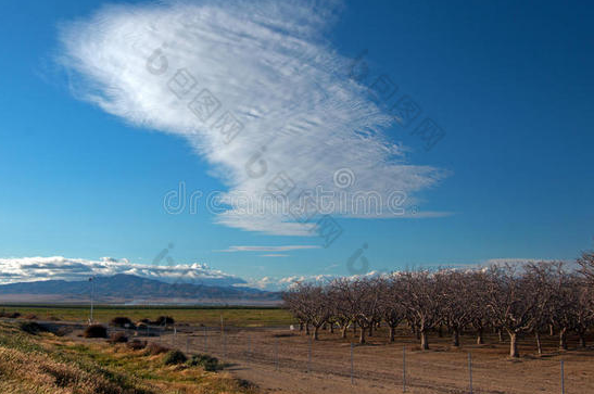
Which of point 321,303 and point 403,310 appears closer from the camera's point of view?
point 403,310

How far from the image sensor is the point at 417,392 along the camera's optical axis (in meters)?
25.0

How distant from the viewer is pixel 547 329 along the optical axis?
176 feet

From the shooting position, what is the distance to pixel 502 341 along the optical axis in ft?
172

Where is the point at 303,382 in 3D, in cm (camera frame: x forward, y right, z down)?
(2837, 39, 1126)

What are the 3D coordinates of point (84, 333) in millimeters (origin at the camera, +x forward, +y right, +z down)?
(67321, -30860, 19851)

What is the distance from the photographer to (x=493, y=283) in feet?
132

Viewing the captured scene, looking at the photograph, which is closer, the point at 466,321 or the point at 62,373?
the point at 62,373

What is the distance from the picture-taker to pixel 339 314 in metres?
60.0

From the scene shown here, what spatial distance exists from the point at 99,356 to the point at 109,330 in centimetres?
3702

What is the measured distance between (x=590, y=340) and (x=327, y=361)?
32719 mm

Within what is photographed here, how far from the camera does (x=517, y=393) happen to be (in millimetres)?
24465

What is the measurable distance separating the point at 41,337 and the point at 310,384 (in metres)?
42.2

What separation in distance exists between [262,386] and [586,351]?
1226 inches

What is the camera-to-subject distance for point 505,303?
39105 mm

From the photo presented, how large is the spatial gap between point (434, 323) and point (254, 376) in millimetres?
22867

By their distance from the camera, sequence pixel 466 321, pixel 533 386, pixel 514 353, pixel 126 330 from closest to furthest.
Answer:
pixel 533 386 < pixel 514 353 < pixel 466 321 < pixel 126 330

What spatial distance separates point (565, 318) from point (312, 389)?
25810mm

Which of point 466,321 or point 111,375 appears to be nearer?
point 111,375

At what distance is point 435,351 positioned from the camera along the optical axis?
44600mm

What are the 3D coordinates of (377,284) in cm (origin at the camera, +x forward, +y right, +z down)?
(6410, 1100, 1207)

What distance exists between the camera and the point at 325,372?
32.4 m

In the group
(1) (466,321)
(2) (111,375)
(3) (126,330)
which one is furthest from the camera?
(3) (126,330)
